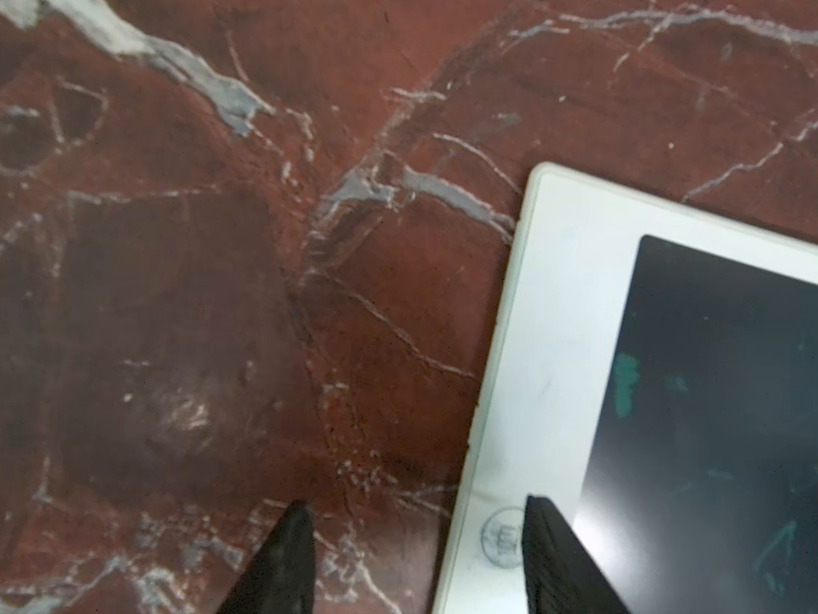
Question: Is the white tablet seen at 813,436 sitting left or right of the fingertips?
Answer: Right.

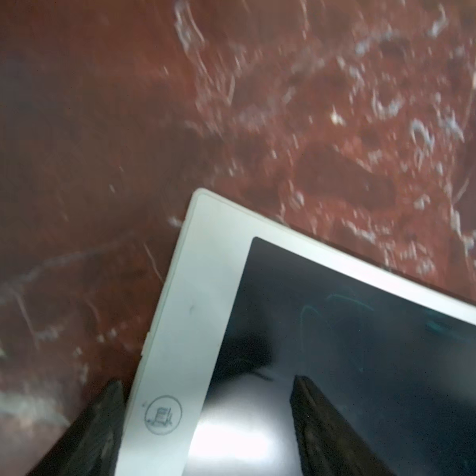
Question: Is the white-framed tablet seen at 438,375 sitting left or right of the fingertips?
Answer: Right.

